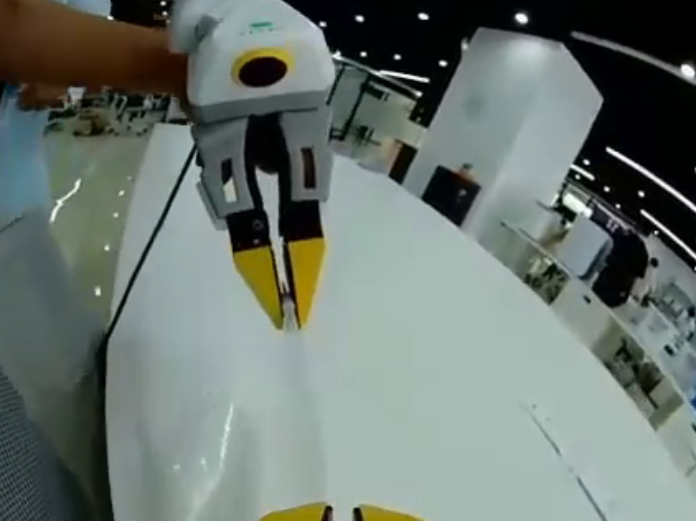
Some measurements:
Let me know the depth of the spot at (614, 305). Use metres. Number only. 2.22
Let me know the depth of the spot at (236, 487). Use metres. Number only. 0.23
Let me know the depth of the spot at (406, 65). Use metres. Number only. 5.51
Let me know the depth of the spot at (545, 319). Use metres. Number only. 0.93
Let me know the depth of the spot at (319, 444). Use metres. Number only. 0.30
Let me know the depth of the spot at (366, 76). Use metres. Number only. 5.61
Guess how far the spot at (550, 286) is from the lens. Use metres. Number only. 2.71
How far apart, point to point, are the spot at (366, 76) and the spot at (406, 65)? Use metres. Number only. 0.74
